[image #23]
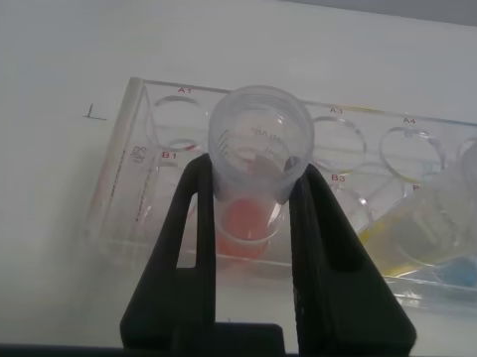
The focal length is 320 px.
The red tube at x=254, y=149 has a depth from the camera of 12.0 centimeters.
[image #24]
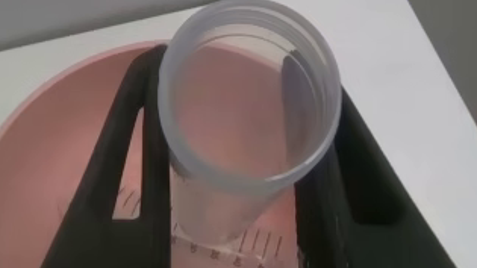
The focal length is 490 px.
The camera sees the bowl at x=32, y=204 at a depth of 20.0 centimeters.
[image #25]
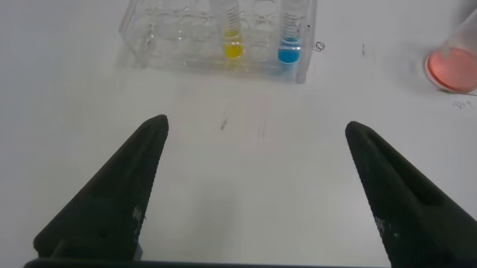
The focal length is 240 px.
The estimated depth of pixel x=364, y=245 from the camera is 26.2 centimeters.
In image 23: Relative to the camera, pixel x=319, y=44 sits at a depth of 28.2 centimeters.
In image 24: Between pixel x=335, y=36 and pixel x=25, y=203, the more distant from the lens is pixel x=335, y=36.
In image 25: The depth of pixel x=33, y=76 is 38.3 centimeters.
